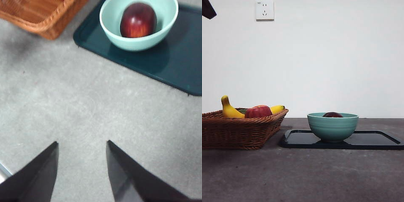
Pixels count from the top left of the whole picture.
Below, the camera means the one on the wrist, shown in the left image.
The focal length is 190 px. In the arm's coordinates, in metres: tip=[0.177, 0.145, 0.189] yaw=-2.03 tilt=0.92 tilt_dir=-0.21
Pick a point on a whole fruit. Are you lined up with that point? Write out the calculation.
Whole fruit: at (137, 20)
Spot straight below the gripper: (117, 180)
Error right in the picture ~ 0.057 m
Error up in the picture ~ 0.225 m
Picture right, in the arm's axes = (cos(yaw), sin(yaw)) = (cos(-2.03), sin(-2.03)) = (-0.443, -0.896)
Picture up, in the arm's axes = (-sin(yaw), cos(yaw)) = (0.896, -0.443)
Move = error right * picture right + error up * picture up = 0.057 * (-0.443, -0.896) + 0.225 * (0.896, -0.443) = (0.176, -0.151) m
Target = tip + move = (0.177, 0.145) + (0.176, -0.151) = (0.353, -0.006) m
Distance to move = sqrt(0.176**2 + (-0.151)**2) = 0.232 m
Lined up (within 0.02 m)? 0.232 >= 0.02, so no
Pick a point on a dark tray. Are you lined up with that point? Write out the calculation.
Dark tray: at (180, 63)
Spot straight below the gripper: (117, 180)
Error right in the picture ~ 0.114 m
Error up in the picture ~ 0.171 m
Picture right, in the arm's axes = (cos(yaw), sin(yaw)) = (cos(-2.03), sin(-2.03)) = (-0.443, -0.896)
Picture up, in the arm's axes = (-sin(yaw), cos(yaw)) = (0.896, -0.443)
Move = error right * picture right + error up * picture up = 0.114 * (-0.443, -0.896) + 0.171 * (0.896, -0.443) = (0.103, -0.178) m
Target = tip + move = (0.177, 0.145) + (0.103, -0.178) = (0.280, -0.033) m
Distance to move = sqrt(0.103**2 + (-0.178)**2) = 0.206 m
Lined up (within 0.02 m)? 0.206 >= 0.02, so no
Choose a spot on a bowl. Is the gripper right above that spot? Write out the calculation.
Bowl: at (112, 25)
Spot straight below the gripper: (117, 180)
Error right in the picture ~ 0.016 m (as if seen from straight overhead; perspective puts the point's pixel left of the landing spot)
Error up in the picture ~ 0.252 m
Picture right, in the arm's axes = (cos(yaw), sin(yaw)) = (cos(-2.03), sin(-2.03)) = (-0.443, -0.896)
Picture up, in the arm's axes = (-sin(yaw), cos(yaw)) = (0.896, -0.443)
Move = error right * picture right + error up * picture up = 0.016 * (-0.443, -0.896) + 0.252 * (0.896, -0.443) = (0.219, -0.126) m
Target = tip + move = (0.177, 0.145) + (0.219, -0.126) = (0.396, 0.019) m
Distance to move = sqrt(0.219**2 + (-0.126)**2) = 0.253 m
Lined up (within 0.02 m)? 0.253 >= 0.02, so no
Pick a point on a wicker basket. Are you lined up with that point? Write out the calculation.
Wicker basket: at (37, 12)
Spot straight below the gripper: (117, 180)
Error right in the picture ~ -0.150 m
Error up in the picture ~ 0.360 m
Picture right, in the arm's axes = (cos(yaw), sin(yaw)) = (cos(-2.03), sin(-2.03)) = (-0.443, -0.896)
Picture up, in the arm's axes = (-sin(yaw), cos(yaw)) = (0.896, -0.443)
Move = error right * picture right + error up * picture up = -0.150 * (-0.443, -0.896) + 0.360 * (0.896, -0.443) = (0.389, -0.025) m
Target = tip + move = (0.177, 0.145) + (0.389, -0.025) = (0.566, 0.120) m
Distance to move = sqrt(0.389**2 + (-0.025)**2) = 0.390 m
Lined up (within 0.02 m)? 0.390 >= 0.02, so no
